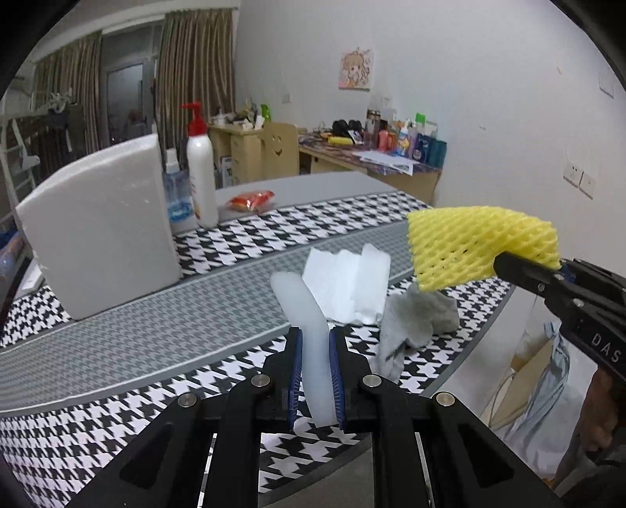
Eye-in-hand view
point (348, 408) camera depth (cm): 6.9
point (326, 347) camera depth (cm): 12.7
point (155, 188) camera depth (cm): 17.9
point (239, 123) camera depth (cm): 211.4
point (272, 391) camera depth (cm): 7.5
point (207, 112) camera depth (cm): 271.3
